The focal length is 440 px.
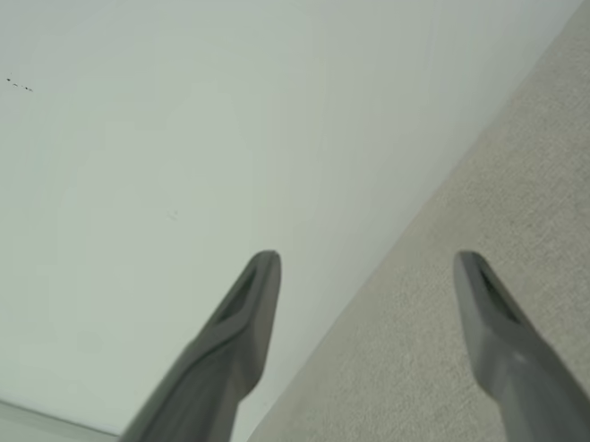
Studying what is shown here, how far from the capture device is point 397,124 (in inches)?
23.37

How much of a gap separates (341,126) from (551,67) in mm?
315

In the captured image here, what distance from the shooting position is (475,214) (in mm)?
317

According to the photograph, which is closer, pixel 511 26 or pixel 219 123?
pixel 511 26

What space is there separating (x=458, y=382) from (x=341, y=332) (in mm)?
249

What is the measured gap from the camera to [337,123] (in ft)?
1.994

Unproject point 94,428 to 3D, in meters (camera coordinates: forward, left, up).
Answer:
(1.051, 0.461, -0.479)

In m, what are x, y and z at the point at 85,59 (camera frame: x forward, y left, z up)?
(0.618, 0.271, 0.211)

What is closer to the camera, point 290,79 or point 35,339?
point 290,79

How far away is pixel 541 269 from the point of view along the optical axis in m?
0.222

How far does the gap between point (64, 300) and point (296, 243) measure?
45.4 cm

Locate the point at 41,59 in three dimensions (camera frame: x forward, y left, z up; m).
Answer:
(0.627, 0.331, 0.212)

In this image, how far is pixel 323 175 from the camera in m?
0.650

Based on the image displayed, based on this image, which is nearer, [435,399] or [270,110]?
[435,399]

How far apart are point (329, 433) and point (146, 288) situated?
0.526 metres

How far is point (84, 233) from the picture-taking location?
0.764 meters

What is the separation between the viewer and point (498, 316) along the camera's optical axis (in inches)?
3.06

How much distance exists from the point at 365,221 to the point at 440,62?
10.01 inches

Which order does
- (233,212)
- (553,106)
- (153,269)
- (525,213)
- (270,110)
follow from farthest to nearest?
(153,269)
(233,212)
(270,110)
(553,106)
(525,213)

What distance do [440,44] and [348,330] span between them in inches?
14.56

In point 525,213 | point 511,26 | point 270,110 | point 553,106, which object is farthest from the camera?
point 270,110

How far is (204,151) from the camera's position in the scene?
0.659 metres

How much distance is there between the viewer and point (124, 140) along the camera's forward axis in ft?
2.198
